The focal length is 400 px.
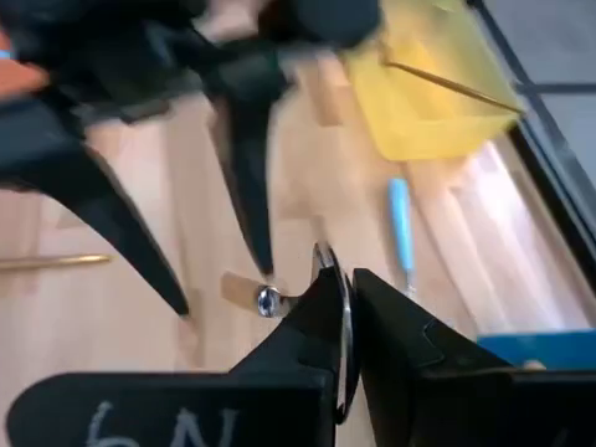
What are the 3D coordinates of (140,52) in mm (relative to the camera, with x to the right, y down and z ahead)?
(-52, -57, 135)

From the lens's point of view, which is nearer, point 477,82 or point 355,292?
point 355,292

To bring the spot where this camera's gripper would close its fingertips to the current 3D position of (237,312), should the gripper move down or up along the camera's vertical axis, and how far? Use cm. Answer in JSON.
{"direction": "down", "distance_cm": 4.9}

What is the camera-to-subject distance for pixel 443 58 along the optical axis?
0.446m

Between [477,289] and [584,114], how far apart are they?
74.40 inches

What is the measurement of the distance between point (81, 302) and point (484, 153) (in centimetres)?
39.0

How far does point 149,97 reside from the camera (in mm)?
146

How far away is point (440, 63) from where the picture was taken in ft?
1.479

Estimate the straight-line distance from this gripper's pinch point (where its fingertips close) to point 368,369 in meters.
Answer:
0.025

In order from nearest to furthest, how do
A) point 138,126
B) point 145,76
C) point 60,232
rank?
point 145,76 < point 60,232 < point 138,126

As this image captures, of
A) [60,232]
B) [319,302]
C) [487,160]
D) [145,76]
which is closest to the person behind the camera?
[319,302]

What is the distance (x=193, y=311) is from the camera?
30.0 cm

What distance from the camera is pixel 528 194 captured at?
39.3cm

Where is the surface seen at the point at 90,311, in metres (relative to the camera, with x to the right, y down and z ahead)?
(-0.146, 0.062, 0.291)

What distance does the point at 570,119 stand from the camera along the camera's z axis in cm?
171.4

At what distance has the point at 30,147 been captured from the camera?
12.7 cm

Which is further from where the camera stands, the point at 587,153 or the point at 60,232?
the point at 587,153

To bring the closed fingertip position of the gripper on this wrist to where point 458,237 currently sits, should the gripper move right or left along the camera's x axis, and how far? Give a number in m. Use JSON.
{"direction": "right", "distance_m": 0.131}

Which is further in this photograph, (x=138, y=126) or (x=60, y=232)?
(x=138, y=126)

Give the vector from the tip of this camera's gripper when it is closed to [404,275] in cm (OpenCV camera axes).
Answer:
(7.4, 2.6, 22.7)

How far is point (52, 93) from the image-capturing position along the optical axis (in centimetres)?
13.8

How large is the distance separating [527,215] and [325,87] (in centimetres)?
24.0

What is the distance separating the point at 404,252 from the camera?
33.6 centimetres

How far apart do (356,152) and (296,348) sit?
1.115 ft

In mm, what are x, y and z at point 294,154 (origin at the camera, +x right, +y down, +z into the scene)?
(-2, -64, 377)

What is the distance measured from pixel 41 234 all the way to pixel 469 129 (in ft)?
1.199

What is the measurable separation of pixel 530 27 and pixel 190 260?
234.3 centimetres
